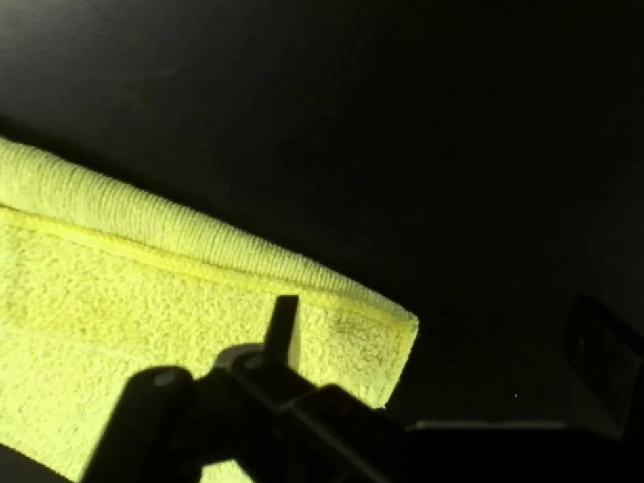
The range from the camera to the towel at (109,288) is 20.3 centimeters.
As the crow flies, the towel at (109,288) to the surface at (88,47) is 9.0 centimeters.
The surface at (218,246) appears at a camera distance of 19.0 centimeters.
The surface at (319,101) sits 16.9 centimeters from the camera.
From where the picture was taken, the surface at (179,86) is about 17.4 centimeters away.
